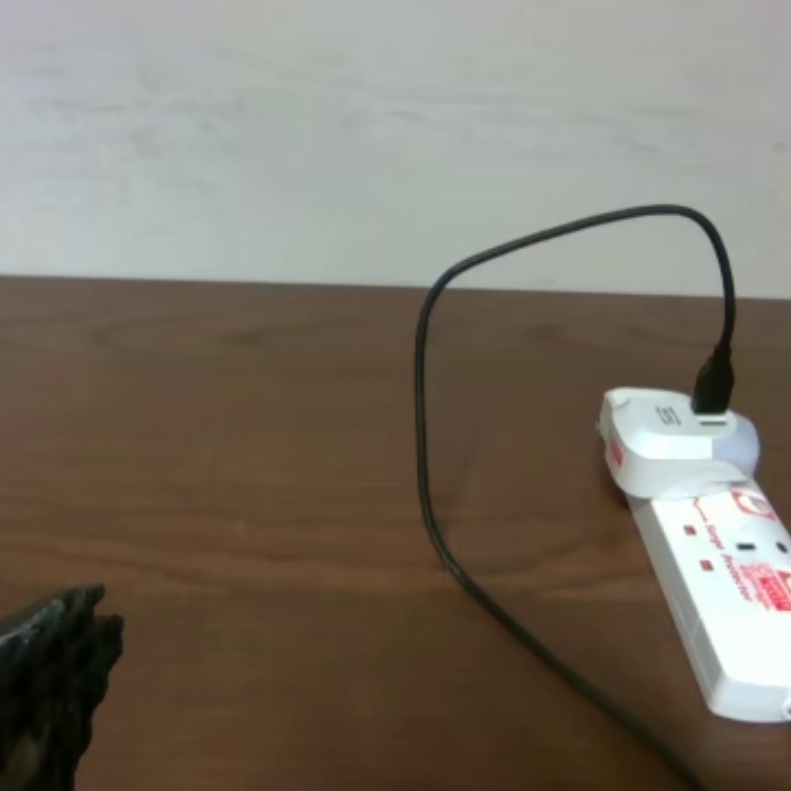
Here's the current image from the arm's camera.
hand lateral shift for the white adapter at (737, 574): 12.1 cm to the right
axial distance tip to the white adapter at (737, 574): 16.6 cm
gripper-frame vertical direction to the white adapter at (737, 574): down
